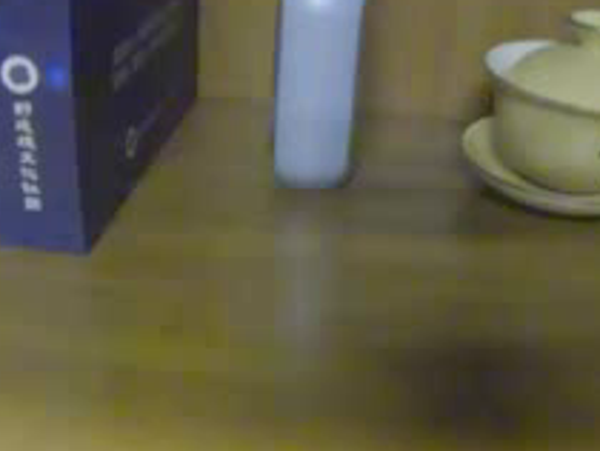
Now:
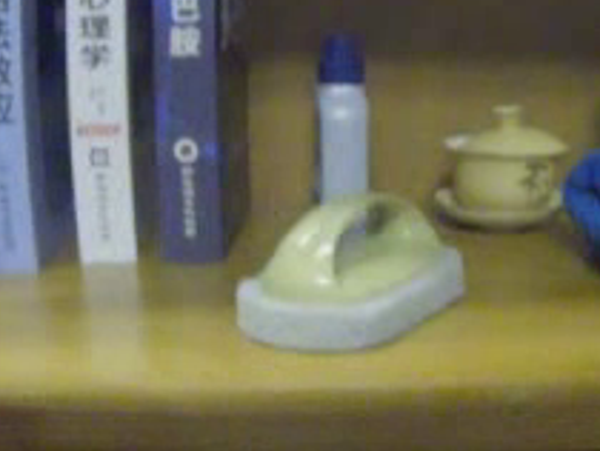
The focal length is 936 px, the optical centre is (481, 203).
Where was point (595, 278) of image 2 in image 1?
out of view
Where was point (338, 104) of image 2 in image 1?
out of view
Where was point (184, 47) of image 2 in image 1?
out of view
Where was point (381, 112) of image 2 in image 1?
out of view
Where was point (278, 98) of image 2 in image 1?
out of view
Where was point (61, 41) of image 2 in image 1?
out of view
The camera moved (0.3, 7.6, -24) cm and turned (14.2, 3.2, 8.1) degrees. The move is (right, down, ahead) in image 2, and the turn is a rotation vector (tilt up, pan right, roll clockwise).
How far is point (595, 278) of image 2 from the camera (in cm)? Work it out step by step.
Match in image 1: out of view, so can't triangulate
Depth ≈ 49.0 cm
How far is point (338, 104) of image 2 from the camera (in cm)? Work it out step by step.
Match in image 1: out of view, so can't triangulate
Depth ≈ 56.7 cm
